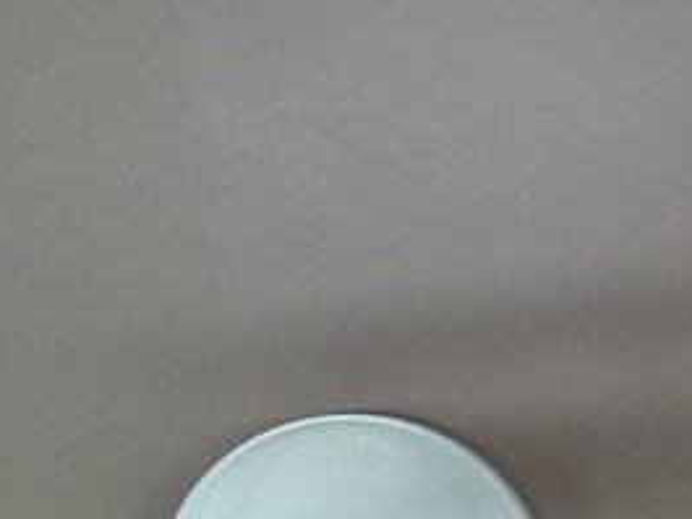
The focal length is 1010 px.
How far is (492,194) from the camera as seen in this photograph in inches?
20.11

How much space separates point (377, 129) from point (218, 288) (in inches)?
4.58

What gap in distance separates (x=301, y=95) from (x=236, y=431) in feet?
0.584

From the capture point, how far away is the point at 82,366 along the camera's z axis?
0.546 meters

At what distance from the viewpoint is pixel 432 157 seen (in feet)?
1.686

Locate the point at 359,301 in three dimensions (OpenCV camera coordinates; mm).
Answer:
(8, 22, 524)

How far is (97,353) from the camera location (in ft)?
1.786

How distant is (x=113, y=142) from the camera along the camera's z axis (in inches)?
21.08

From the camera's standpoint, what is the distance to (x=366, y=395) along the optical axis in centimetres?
52.6

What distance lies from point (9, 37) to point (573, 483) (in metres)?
0.370

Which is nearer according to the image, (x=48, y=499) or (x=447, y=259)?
(x=447, y=259)

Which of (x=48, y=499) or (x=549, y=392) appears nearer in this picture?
(x=549, y=392)

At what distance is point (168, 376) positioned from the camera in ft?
1.772

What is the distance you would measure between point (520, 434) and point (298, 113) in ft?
0.657

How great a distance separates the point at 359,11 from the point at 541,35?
0.303 feet

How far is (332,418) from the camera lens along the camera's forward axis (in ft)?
1.661

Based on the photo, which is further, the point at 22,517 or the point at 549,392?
the point at 22,517

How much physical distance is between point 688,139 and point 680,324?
0.094m

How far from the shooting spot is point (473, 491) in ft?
1.673

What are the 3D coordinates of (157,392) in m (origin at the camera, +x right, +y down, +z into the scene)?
(-0.097, 0.070, 0.541)

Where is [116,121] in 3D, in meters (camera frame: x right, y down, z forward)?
(-0.116, -0.070, 0.535)
